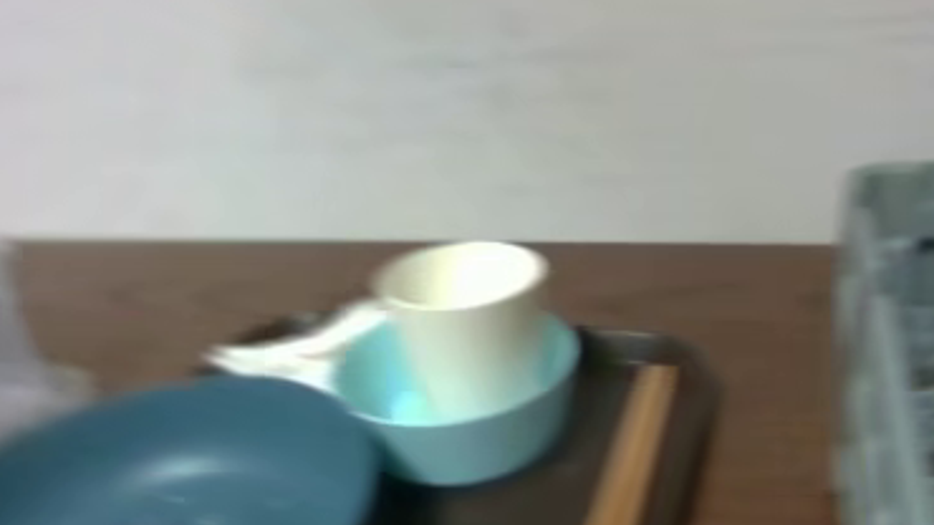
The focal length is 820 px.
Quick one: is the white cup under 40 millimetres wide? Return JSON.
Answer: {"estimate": false}
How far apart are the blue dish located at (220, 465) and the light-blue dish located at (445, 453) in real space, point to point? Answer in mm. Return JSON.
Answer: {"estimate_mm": 115}
